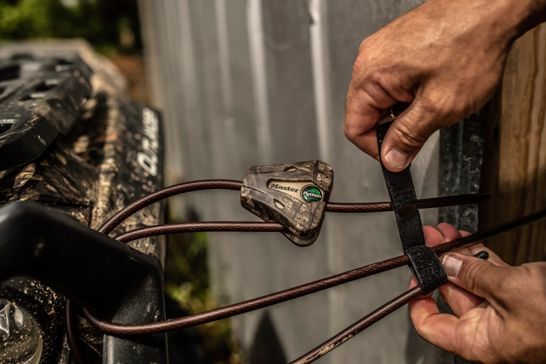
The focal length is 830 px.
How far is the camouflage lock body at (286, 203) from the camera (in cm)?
64.3
